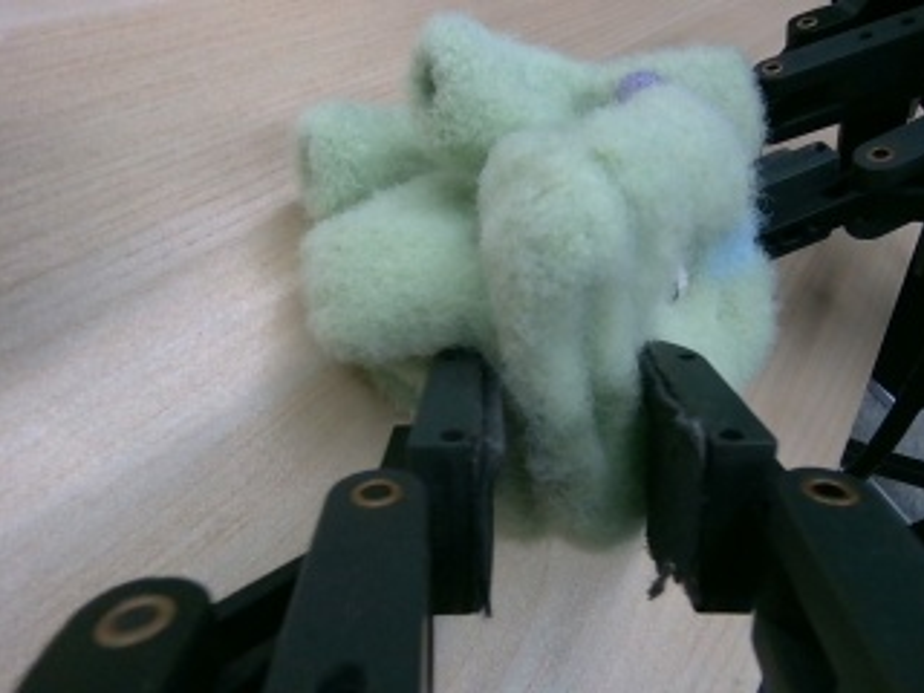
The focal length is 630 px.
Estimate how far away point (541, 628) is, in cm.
11.5
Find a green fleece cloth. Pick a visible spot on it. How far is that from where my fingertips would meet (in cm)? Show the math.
Where the fingertips would meet: pixel (567, 388), depth ≈ 11.4 cm
Green fleece cloth: pixel (532, 200), depth ≈ 7.9 cm
Forward = object depth − fingertip depth = 7.9 − 11.4 = -3.5 cm
Right of the fingertips ≈ -0.7 cm
Down from the fingertips ≈ -2.6 cm
Straight-line distance = √(forward² + right² + down²) = √((-3.5)² + (-0.7)² + (-2.6)²) = 4.4 cm
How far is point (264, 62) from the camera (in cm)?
13.6
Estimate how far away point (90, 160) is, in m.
0.11
